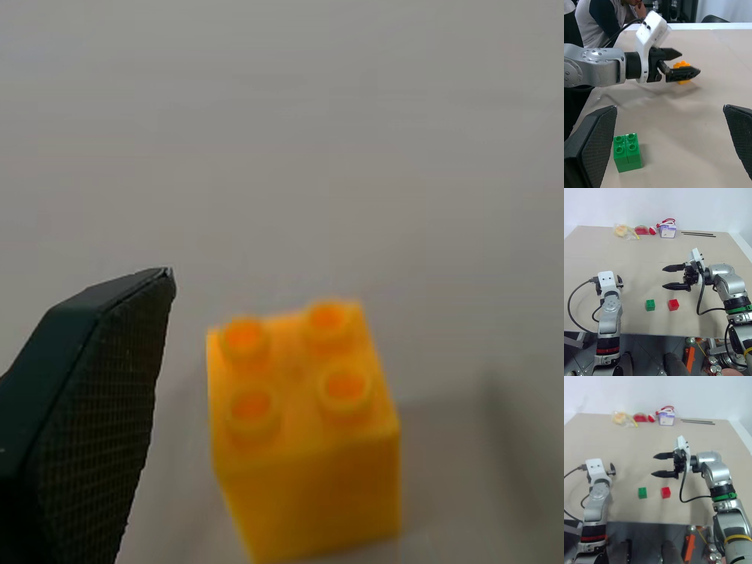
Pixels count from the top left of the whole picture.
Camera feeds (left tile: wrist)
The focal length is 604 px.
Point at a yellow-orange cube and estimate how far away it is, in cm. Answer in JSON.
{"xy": [302, 429], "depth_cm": 10.4}
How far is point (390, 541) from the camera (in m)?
0.120
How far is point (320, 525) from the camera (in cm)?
11.3
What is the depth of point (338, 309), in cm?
12.1
